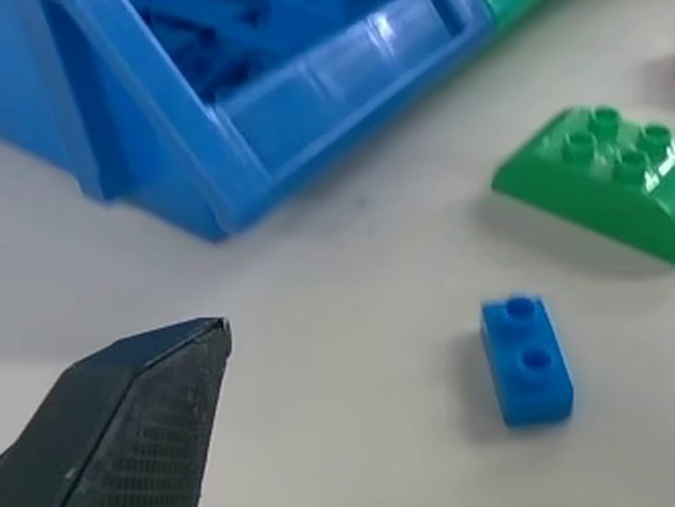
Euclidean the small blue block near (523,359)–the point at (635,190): 67 mm
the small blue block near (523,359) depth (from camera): 185 mm
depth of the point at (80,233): 266 mm
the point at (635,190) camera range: 218 mm
